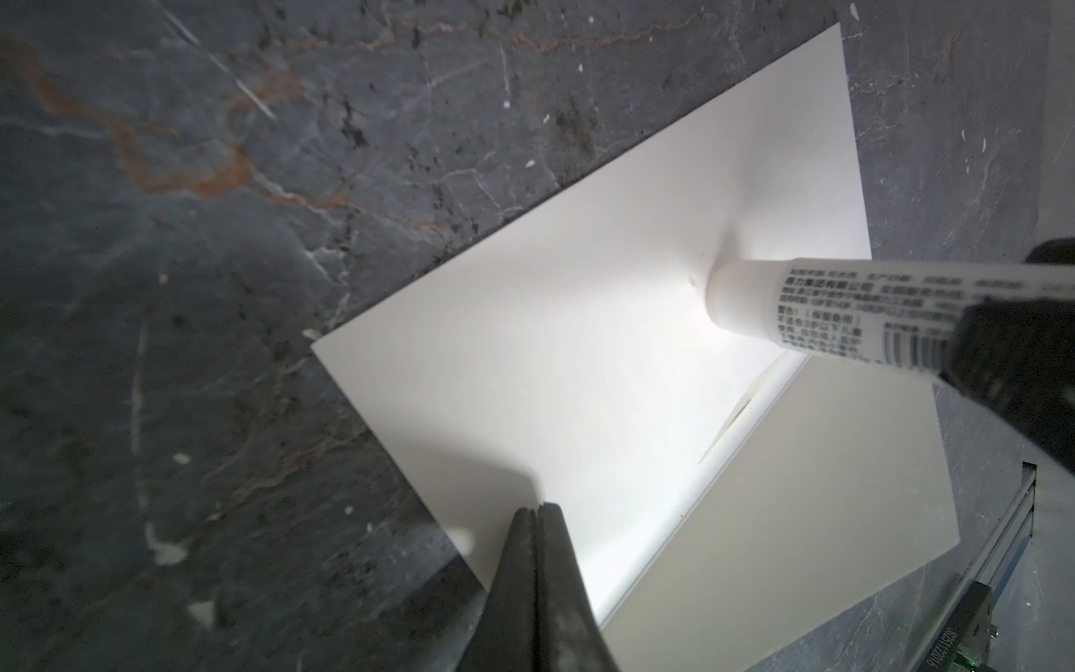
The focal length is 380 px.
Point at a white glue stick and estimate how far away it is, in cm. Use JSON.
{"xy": [868, 311], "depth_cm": 8.8}
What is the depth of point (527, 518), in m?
0.088
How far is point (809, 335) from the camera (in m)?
0.100
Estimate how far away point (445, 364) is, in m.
0.084
